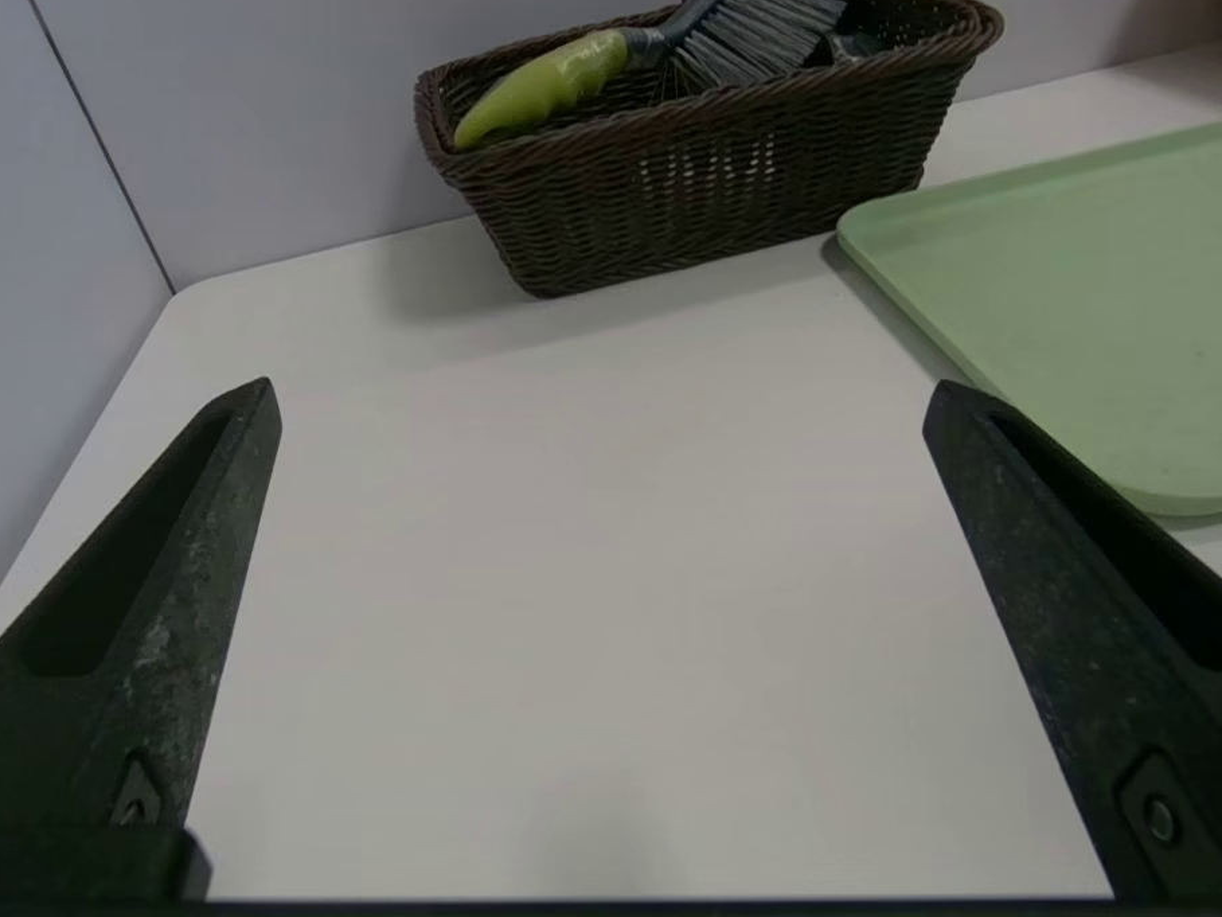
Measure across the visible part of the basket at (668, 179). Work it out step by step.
Physical size: about 25.6 cm
Opposite edges: (456, 188), (969, 67)
Size in pixels = sqrt((969 - 456)^2 + (188 - 67)^2) = 527 px
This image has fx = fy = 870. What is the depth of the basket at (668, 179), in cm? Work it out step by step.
Distance from the camera = focal length * physical size / size in pixels = 870 * 25.6 / 527 = 42.3 cm
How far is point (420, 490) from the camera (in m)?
0.379
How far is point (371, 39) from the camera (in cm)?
56.5
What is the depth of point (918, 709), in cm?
24.5
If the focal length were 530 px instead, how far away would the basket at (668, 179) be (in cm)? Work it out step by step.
Distance from the camera = focal length * physical size / size in pixels = 530 * 25.6 / 527 = 25.7 cm
